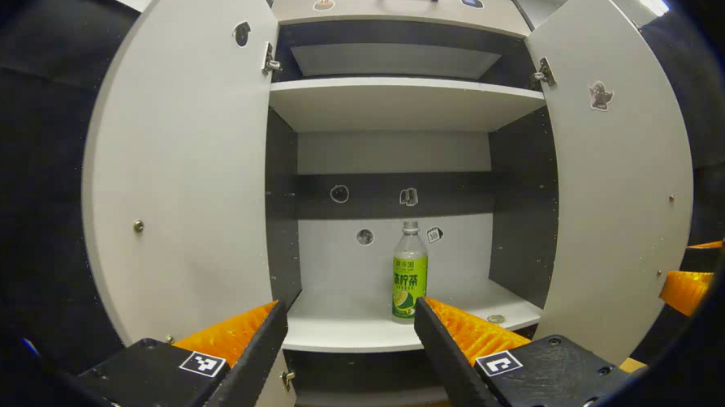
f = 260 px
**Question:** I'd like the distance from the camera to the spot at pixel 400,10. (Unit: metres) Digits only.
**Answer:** 0.319

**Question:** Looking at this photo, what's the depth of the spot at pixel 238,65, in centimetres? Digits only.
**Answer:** 21.9

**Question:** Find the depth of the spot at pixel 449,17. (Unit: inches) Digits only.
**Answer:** 12.6

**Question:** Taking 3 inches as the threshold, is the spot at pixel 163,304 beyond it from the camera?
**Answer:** yes

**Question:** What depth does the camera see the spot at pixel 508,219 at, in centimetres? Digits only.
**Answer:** 53.1

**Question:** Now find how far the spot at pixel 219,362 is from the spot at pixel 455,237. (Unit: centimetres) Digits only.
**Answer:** 60.6

